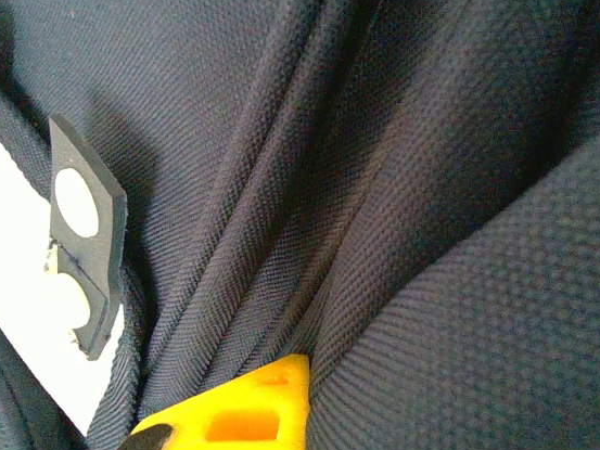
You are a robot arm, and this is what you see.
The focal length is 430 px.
Prompt: The point at (379, 200) or the point at (151, 69), which one's closer?
Response: The point at (379, 200)

Prompt: At what distance from the camera does the point at (591, 29) appear?
Response: 0.059 m

Prompt: Of the point at (450, 67) and the point at (225, 283), which sits deeper in the scene?
Response: The point at (225, 283)

Prompt: Distance of the point at (225, 283) relative to the point at (277, 81)?
Response: 0.043 m

Prompt: In this picture, how far from the camera is the point at (277, 81)?
Response: 0.078 m

